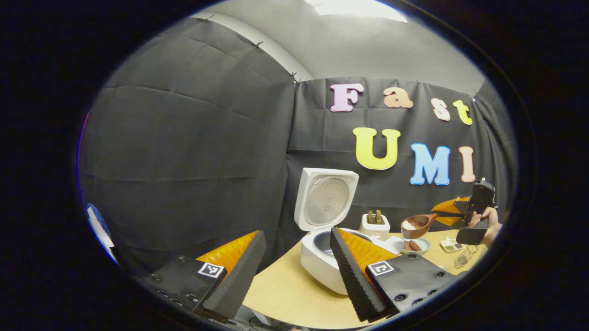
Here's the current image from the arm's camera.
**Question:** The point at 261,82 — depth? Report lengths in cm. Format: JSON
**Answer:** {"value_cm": 92.3}

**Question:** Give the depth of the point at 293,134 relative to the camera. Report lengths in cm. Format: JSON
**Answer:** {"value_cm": 125.7}

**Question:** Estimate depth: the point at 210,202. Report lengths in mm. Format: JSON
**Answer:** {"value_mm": 648}

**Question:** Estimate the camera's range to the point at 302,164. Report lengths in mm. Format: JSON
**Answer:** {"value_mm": 1167}

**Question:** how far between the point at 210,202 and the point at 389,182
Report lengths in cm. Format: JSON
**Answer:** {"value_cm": 110.5}

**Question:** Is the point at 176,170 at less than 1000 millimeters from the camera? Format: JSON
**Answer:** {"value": true}

